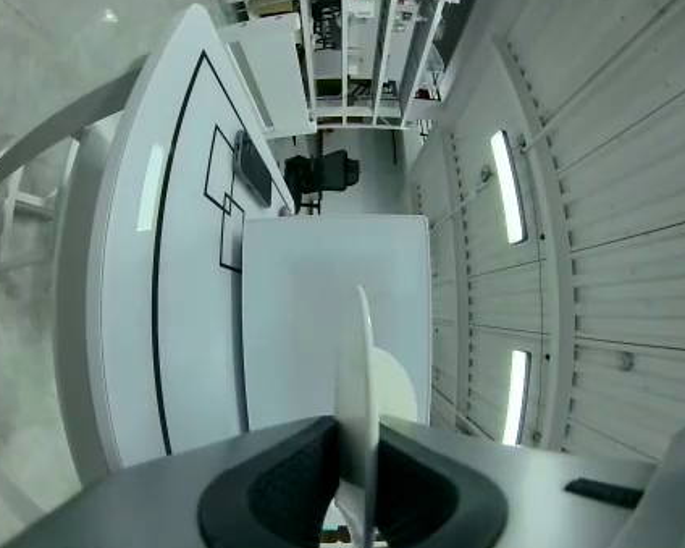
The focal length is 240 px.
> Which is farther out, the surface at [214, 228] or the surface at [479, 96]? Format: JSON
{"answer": "surface at [479, 96]"}
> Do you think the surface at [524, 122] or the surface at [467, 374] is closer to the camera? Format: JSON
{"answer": "surface at [524, 122]"}
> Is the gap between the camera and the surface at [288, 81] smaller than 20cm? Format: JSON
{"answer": false}
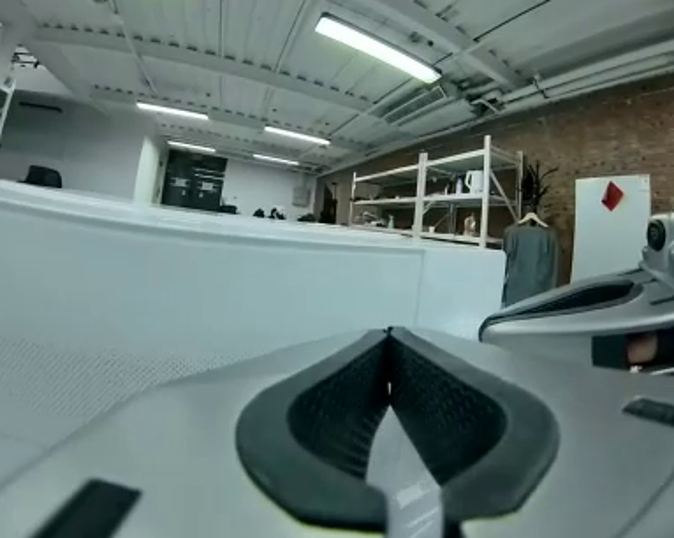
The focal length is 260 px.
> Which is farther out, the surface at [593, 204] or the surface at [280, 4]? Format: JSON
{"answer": "surface at [280, 4]"}
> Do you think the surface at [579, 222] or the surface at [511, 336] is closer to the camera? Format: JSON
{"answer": "surface at [511, 336]"}
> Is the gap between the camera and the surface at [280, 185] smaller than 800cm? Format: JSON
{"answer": true}
